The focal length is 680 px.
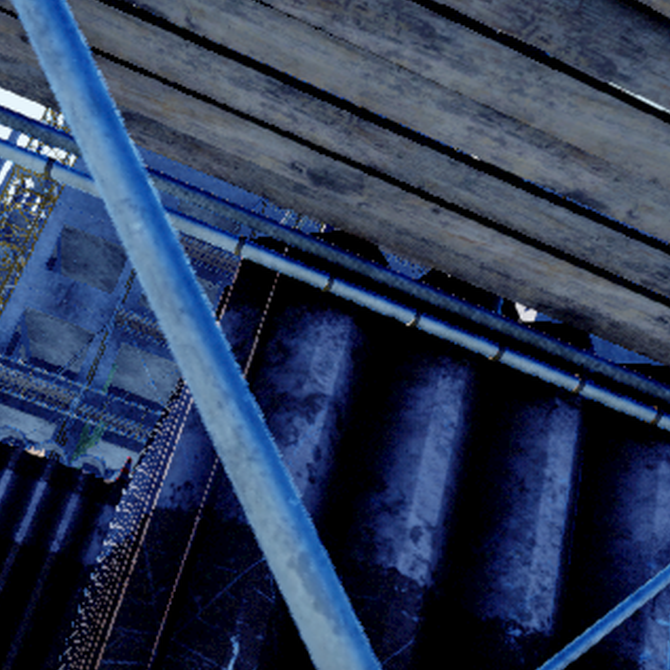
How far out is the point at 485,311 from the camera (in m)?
2.67

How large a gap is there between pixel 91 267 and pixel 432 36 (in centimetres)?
3191

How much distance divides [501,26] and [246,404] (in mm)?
1381

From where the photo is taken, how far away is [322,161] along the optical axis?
2.14 metres

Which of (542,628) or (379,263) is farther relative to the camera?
(379,263)

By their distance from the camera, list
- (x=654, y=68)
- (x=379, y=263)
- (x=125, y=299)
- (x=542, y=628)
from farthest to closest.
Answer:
(x=125, y=299) → (x=379, y=263) → (x=542, y=628) → (x=654, y=68)

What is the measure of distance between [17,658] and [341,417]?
8.26 metres

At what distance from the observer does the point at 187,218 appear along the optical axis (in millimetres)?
2351

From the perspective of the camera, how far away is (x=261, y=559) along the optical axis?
217cm

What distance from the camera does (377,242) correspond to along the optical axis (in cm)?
248

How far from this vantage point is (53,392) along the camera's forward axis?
22605 mm

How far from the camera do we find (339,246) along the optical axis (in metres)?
2.73

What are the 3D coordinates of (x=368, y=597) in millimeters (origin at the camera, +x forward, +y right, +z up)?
(2314, 109, -913)

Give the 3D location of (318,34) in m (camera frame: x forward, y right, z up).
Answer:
(1.76, -0.05, 0.75)

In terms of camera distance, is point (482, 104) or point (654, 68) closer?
point (654, 68)

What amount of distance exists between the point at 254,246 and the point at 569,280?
42.1 inches

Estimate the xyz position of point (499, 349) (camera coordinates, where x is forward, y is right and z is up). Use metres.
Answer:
(2.63, 0.60, -0.07)

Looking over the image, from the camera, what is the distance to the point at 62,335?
28699 mm

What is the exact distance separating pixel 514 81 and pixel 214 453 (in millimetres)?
1523

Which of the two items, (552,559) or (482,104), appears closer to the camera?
(482,104)

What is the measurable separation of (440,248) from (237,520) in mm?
1173

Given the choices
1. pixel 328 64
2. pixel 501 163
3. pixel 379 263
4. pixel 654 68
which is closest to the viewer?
pixel 654 68

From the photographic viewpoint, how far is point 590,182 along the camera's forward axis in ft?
6.63
